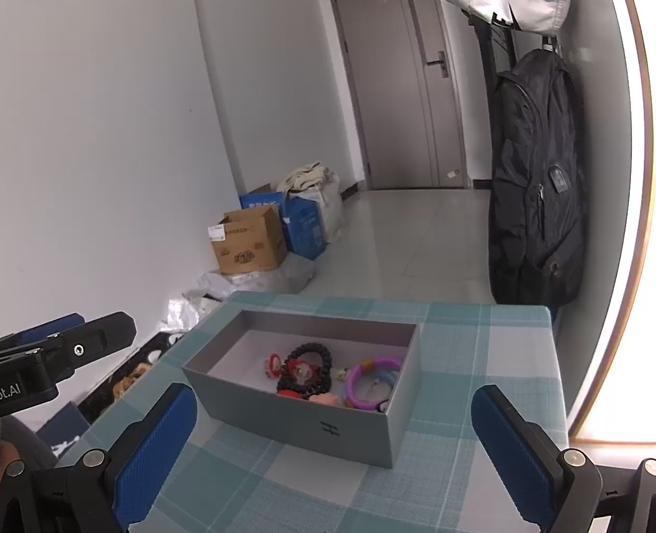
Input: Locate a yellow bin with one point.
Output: not found
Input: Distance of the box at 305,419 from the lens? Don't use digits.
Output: two hundred five millimetres
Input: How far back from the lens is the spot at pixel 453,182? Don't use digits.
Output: two thousand three hundred seventy-two millimetres
